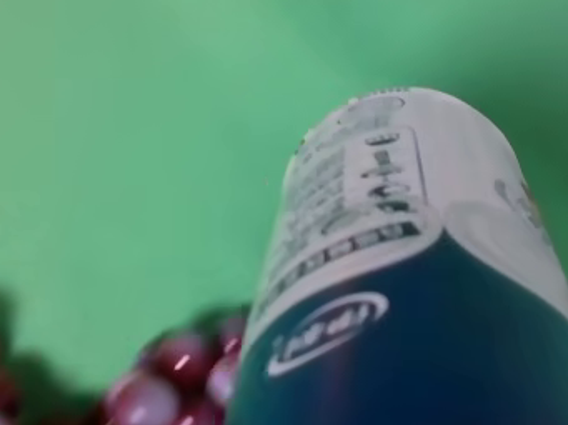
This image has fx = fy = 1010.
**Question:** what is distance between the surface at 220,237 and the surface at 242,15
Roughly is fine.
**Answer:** I'd say 8 cm.

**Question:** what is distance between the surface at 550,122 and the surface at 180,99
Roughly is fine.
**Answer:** I'd say 14 cm.

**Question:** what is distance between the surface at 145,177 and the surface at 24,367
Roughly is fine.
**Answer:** I'd say 7 cm.

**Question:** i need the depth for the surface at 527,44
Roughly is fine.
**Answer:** Roughly 38 cm.

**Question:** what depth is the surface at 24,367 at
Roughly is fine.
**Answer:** 34 cm.

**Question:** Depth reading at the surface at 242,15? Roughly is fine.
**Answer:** 36 cm from the camera.

